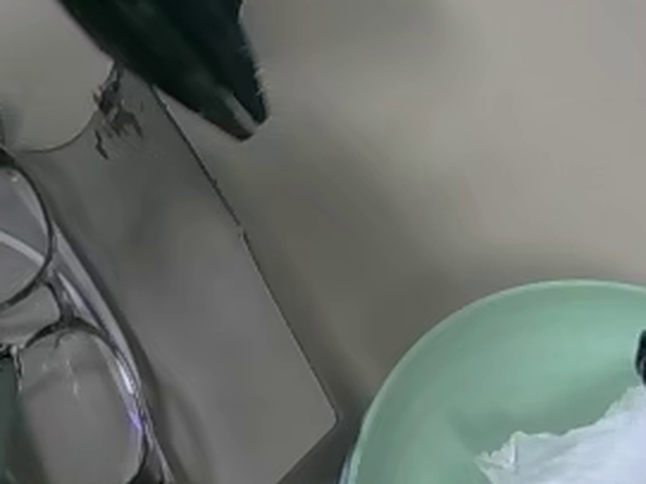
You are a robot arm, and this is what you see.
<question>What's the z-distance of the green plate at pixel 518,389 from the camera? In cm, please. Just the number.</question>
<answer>30.6</answer>
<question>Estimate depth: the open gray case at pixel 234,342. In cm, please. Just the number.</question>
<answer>28.9</answer>
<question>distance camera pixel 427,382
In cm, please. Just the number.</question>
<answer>29.1</answer>
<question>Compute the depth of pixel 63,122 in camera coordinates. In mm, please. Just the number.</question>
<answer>339</answer>
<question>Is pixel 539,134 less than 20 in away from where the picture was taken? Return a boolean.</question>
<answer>true</answer>
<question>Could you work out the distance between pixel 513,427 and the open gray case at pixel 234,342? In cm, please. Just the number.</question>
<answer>9.1</answer>
